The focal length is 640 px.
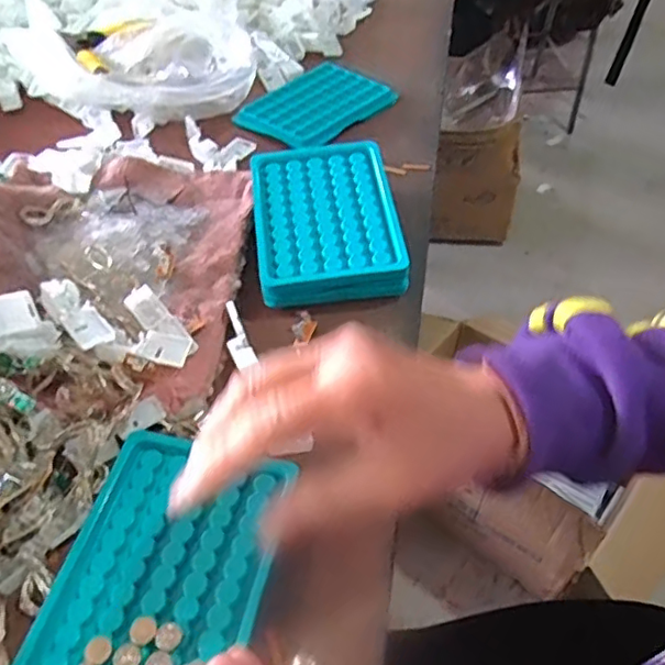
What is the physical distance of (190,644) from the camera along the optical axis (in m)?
0.280

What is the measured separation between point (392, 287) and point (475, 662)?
328 mm

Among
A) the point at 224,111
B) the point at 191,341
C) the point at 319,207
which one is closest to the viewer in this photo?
the point at 191,341

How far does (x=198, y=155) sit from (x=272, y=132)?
0.067m

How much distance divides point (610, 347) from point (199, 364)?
0.749ft

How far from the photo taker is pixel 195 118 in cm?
57.5

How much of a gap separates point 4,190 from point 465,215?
1.192m

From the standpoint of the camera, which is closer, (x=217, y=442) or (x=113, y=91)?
(x=217, y=442)

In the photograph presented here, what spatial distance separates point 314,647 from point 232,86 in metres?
0.452

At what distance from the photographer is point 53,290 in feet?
1.217

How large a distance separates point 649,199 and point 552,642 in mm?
1406

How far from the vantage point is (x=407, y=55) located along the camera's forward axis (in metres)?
0.663

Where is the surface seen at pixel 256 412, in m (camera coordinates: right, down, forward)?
(-0.028, 0.029, 0.234)

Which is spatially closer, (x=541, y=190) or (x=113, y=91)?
(x=113, y=91)

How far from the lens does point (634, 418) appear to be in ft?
0.889

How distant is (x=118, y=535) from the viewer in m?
0.315

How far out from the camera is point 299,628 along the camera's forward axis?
28.3cm

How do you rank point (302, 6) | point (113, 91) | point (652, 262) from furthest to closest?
1. point (652, 262)
2. point (302, 6)
3. point (113, 91)

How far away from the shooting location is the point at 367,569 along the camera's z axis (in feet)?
0.977

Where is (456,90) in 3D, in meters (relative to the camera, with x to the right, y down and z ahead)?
(0.306, -0.595, 1.593)

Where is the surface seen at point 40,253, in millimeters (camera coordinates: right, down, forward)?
(-201, -54, 445)

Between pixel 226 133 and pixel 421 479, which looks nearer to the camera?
pixel 421 479

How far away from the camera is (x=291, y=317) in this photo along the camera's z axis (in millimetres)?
421
